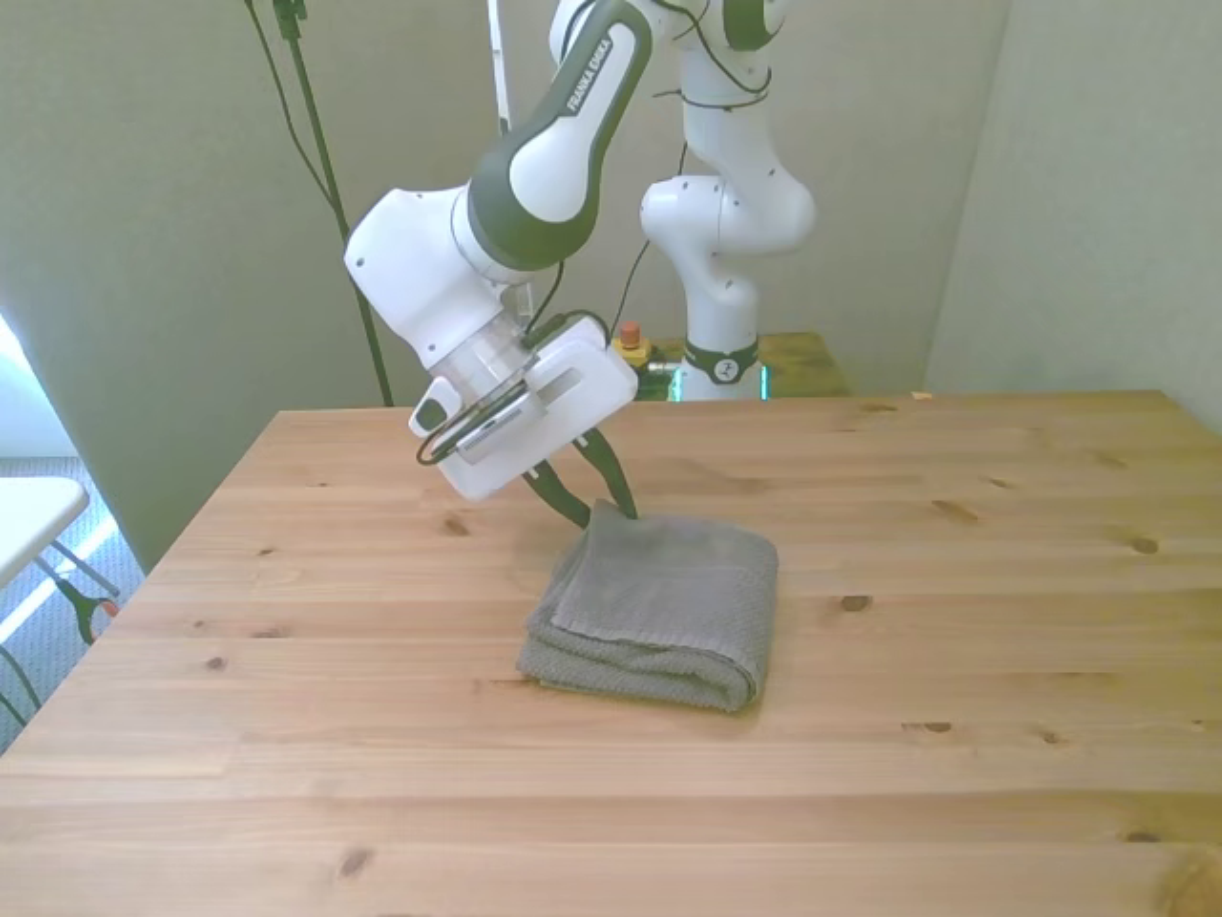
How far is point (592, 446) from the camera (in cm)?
67.1
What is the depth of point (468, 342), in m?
0.614
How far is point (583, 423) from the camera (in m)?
0.655
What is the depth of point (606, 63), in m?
0.602
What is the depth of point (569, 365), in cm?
63.6
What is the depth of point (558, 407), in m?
0.652
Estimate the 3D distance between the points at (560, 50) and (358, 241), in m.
0.259
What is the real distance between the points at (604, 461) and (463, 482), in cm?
13.5
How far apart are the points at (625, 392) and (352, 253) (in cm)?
24.6
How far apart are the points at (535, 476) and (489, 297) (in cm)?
16.7
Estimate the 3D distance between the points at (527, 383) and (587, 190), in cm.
16.6
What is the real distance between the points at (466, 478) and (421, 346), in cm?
13.5
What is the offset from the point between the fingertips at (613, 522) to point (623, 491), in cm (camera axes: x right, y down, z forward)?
0.9, -3.0, -2.7
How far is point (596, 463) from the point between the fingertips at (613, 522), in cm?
7.0
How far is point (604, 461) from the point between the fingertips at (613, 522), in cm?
7.1
